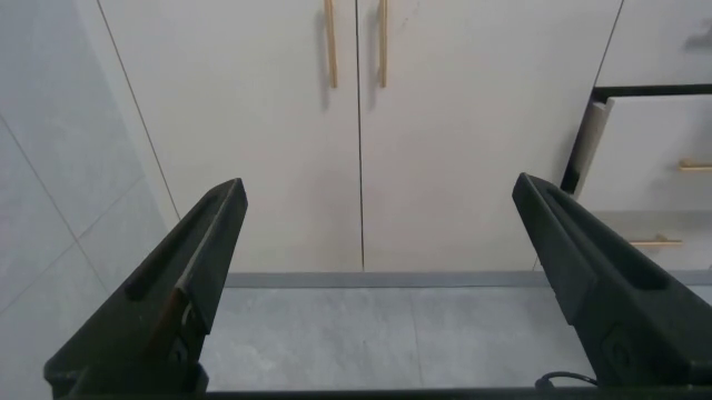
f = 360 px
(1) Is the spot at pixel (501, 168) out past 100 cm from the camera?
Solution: no
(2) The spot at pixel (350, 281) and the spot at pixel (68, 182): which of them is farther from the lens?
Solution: the spot at pixel (350, 281)
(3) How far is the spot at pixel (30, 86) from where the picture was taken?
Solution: 48.0 cm
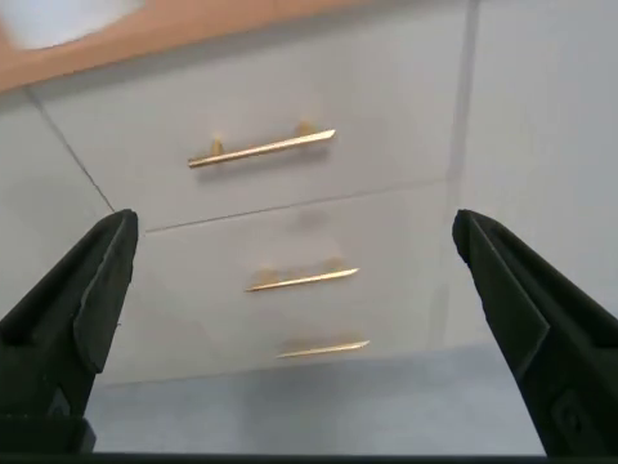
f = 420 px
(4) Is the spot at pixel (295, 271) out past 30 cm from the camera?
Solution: yes
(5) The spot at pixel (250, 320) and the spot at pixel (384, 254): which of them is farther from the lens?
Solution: the spot at pixel (250, 320)
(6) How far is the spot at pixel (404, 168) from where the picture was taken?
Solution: 49.8 cm
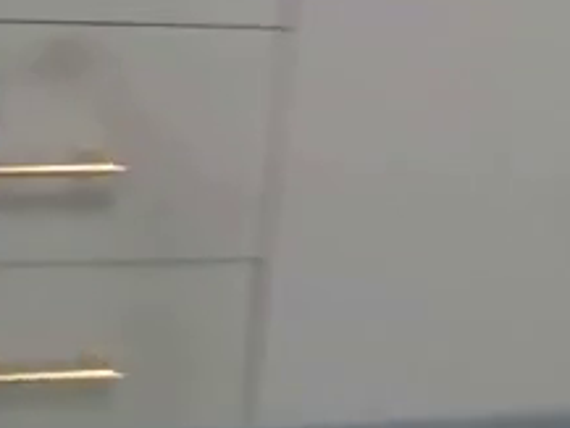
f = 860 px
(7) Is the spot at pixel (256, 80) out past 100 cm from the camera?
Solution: no
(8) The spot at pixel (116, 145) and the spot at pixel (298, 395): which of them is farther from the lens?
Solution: the spot at pixel (298, 395)
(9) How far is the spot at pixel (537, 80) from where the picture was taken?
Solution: 78.2 cm
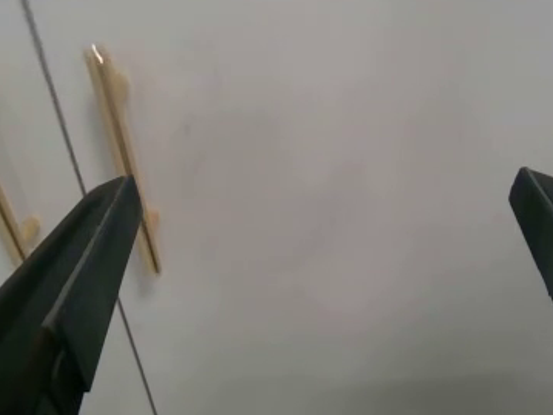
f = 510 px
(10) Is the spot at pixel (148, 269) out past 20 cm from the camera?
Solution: yes
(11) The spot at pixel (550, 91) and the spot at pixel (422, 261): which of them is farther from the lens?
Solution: the spot at pixel (422, 261)
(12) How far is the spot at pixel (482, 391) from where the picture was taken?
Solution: 44.5 cm
